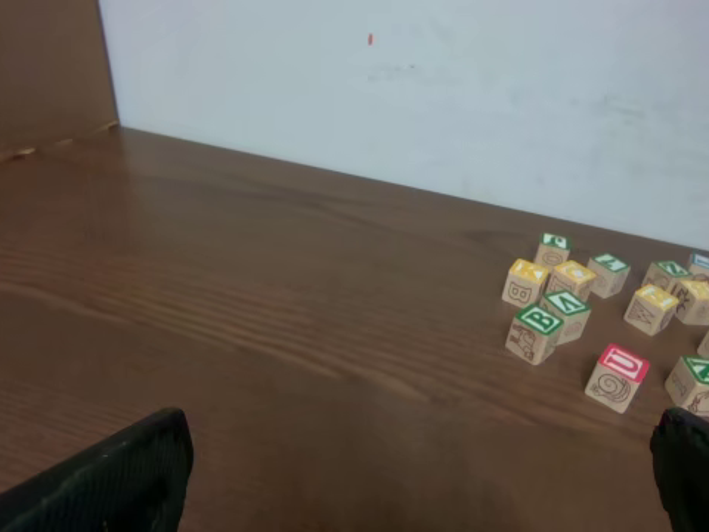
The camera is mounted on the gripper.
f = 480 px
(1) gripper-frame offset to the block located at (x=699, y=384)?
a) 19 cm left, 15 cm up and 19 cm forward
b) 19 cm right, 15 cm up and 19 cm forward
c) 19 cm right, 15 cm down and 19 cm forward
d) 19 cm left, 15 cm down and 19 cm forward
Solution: c
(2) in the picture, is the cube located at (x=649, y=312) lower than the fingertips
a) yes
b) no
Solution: b
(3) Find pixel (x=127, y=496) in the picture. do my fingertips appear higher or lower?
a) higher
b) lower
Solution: a
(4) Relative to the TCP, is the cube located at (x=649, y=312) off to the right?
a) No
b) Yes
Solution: b
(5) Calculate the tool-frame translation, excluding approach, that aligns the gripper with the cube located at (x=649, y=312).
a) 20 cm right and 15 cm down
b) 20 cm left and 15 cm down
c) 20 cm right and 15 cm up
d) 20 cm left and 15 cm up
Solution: a
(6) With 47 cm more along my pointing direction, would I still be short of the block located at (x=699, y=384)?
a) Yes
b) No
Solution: b
